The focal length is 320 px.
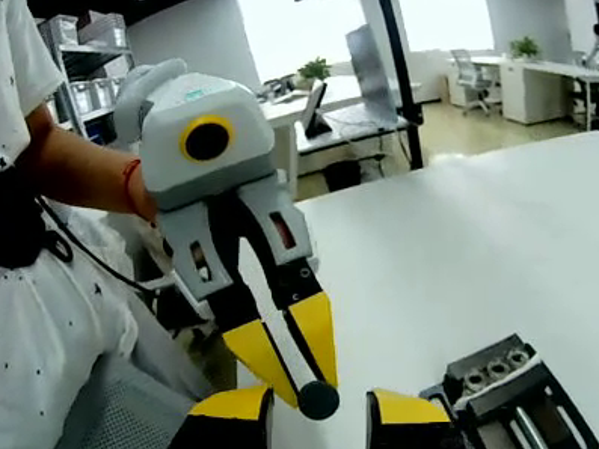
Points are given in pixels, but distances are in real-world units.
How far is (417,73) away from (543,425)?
4.61m

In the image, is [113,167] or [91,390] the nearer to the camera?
[91,390]

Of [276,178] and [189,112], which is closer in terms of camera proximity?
[189,112]

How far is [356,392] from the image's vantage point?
0.963 feet

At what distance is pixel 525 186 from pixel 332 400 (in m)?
0.64

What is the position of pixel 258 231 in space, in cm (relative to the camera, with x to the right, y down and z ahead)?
(-2.3, 0.4, 18.4)

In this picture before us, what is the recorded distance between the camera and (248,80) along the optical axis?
12.971 ft

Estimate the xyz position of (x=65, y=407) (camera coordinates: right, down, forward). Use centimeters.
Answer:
(-17.2, 13.0, 15.8)

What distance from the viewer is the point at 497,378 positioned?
0.692 feet

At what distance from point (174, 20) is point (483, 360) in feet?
15.56

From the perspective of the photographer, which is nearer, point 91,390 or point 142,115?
point 142,115

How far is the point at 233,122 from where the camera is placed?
15.4 cm

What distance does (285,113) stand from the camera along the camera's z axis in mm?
2047

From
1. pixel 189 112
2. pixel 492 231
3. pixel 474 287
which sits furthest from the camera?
pixel 492 231

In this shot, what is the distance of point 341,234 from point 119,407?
17.38 inches

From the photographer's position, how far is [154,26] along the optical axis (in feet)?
11.42

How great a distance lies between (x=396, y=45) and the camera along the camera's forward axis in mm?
769

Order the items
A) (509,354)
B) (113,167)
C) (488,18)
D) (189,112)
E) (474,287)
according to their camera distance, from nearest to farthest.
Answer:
(189,112) → (509,354) → (113,167) → (474,287) → (488,18)

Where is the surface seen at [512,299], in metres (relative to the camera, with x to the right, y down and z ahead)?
(0.267, 0.092, 0.332)

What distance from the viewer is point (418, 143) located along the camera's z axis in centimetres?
87.6

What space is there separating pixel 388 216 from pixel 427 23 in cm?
438.9

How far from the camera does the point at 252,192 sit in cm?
19.1

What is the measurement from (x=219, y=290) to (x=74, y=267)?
169 millimetres
